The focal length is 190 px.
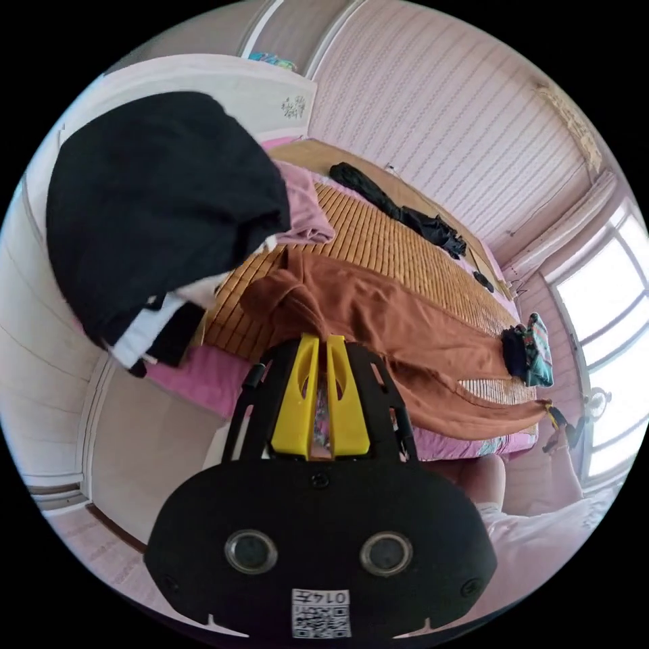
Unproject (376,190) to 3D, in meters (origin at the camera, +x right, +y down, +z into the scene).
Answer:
(0.314, -0.894, 1.001)

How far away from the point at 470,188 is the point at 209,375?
107.59 inches

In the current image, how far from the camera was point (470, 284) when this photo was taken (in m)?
1.007

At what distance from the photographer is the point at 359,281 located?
58.7 cm

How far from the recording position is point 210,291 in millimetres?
240

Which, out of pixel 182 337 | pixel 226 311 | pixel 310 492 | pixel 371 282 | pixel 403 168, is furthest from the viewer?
pixel 403 168

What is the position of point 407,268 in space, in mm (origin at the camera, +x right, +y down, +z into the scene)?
(352, -272, 767)

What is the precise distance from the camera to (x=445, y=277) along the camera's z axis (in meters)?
0.888

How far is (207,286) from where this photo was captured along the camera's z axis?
236 millimetres

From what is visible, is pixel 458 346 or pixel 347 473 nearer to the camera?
pixel 347 473

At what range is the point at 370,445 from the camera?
6.1 centimetres

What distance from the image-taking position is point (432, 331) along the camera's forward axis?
652mm

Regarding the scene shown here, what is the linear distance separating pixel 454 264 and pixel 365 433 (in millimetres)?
1346

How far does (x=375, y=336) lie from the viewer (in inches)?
19.72

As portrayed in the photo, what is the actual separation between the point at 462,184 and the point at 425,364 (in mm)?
2280

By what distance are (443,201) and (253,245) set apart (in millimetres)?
2491

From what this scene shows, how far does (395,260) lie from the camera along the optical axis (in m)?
0.753

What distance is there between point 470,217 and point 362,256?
223.2 centimetres

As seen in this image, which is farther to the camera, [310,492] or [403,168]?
[403,168]

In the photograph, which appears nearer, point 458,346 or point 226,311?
point 226,311

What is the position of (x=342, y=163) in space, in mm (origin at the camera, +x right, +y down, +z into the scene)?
(104, -1137, 996)

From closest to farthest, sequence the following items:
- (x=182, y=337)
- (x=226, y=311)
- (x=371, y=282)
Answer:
1. (x=182, y=337)
2. (x=226, y=311)
3. (x=371, y=282)

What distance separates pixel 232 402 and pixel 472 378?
84.4 cm
